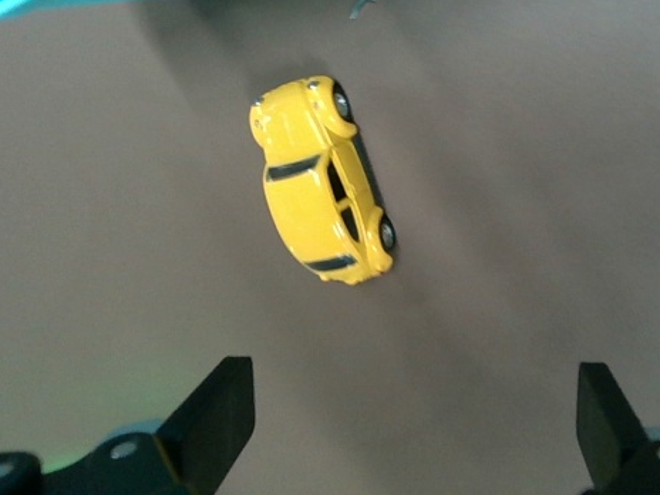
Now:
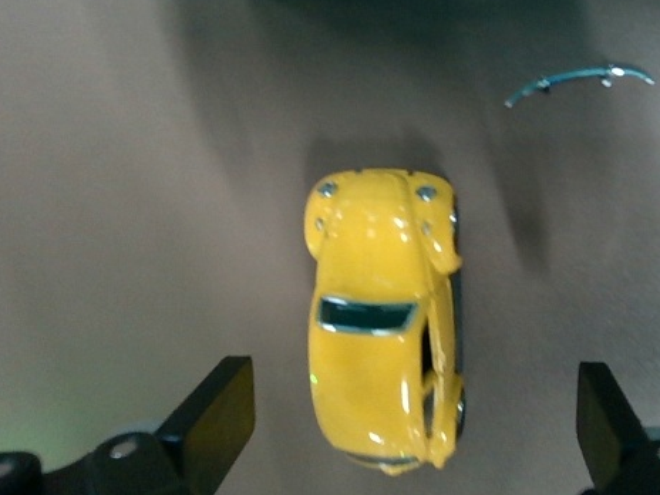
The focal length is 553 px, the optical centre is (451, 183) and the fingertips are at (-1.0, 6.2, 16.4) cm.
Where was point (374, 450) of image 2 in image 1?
[321, 255]
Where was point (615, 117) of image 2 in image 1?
[415, 5]
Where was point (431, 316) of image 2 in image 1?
[335, 160]
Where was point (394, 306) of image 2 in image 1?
[309, 158]
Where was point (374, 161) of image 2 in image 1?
[287, 79]
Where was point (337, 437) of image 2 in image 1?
[296, 248]
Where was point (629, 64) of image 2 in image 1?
out of view
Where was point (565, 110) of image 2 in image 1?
[386, 10]
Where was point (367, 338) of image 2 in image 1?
[294, 179]
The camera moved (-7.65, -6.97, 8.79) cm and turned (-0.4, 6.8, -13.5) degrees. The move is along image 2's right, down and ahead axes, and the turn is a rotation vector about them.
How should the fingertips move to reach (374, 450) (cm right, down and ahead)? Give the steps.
Same point in image 1: (321, 255)
Lens distortion: small
With the camera's turn undone = (321, 255) rotated by (0.4, -6.8, 13.5) degrees = (237, 212)
Disparity in y = 212 − 450 = -238 px
Pixels from centre = 212 − 183 = 29 px
Depth = (focal length × move down − pixels from centre × move ahead) / disparity = (553 × (-6.97) − 29 × 8.79) / (-238) = (-3854.41 − 254.91) / (-238) = -4109.32 / (-238) = 17.3 cm
Right of the camera = (x − centre x) × depth / focal length = (374 − 451) × 17.3 / 553 = -2.4 cm
Down from the camera = (y − centre y) × depth / focal length = (450 − 183) × 17.3 / 553 = 8.4 cm
Offset = (right, down, depth) − fingertips = (-2.4, 8.4, 17.3) − (-1.0, 6.2, 16.4) = (-1.4, 2.2, 0.9) cm
Between the fingers? no
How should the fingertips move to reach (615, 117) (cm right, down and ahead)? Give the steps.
Same point in image 1: (415, 5)
Lens distortion: small
With the camera's turn undone = (415, 5) rotated by (0.4, -6.8, 13.5) degrees = (393, -12)
Disparity in x = 393 − 615 = -222 px
Pixels from centre = 393 − 451 = -58 px
Depth = (focal length × move right − pixels from centre × move ahead) / disparity = (553 × (-7.65) − (-58) × 8.79) / (-222) = (-4230.45 − (-509.82)) / (-222) = -3720.63 / (-222) = 16.8 cm
Right of the camera = (x − centre x) × depth / focal length = (615 − 451) × 16.8 / 553 = 5.0 cm
Down from the camera = (y − centre y) × depth / focal length = (117 − 183) × 16.8 / 553 = -2.0 cm
Offset = (right, down, depth) − fingertips = (5.0, -2.0, 16.8) − (-1.0, 6.2, 16.4) = (6.0, -8.2, 0.4) cm
Between the fingers? no
